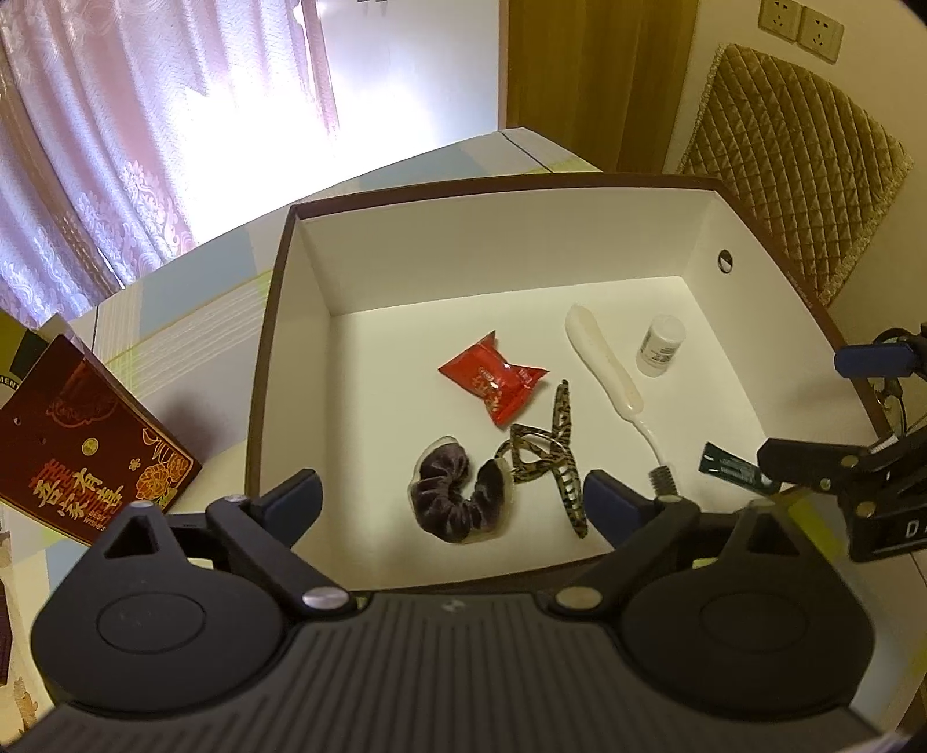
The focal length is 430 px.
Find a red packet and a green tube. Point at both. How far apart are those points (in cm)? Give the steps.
Red packet: at (492, 382), depth: about 29.1 cm
Green tube: at (732, 465), depth: about 26.2 cm
Difference across the image: about 18.8 cm
Depth difference = 29.1 - 26.2 = 2.9 cm
Distance = sqrt(difference across the image^2 + depth difference^2) = sqrt(18.8^2 + 2.9^2) = 19.0 cm
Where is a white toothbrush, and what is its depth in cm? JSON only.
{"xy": [605, 364], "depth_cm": 31.4}
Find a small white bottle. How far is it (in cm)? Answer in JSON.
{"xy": [660, 346], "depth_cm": 28.7}
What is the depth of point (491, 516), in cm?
22.6
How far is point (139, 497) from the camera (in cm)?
22.6
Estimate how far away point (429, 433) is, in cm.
29.8
